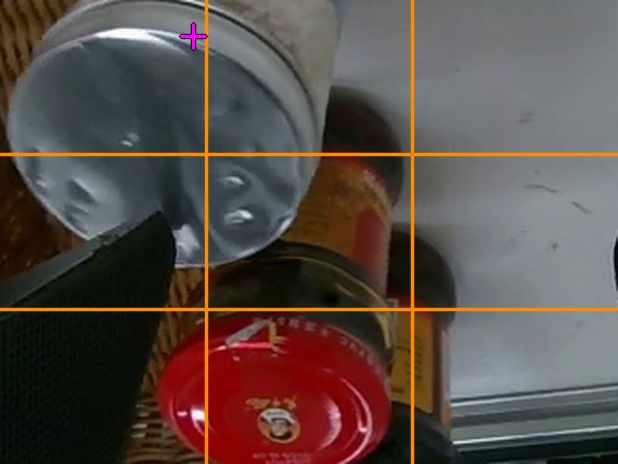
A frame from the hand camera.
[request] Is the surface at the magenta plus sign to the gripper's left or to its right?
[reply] left
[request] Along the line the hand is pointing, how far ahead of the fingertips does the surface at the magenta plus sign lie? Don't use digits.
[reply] two centimetres
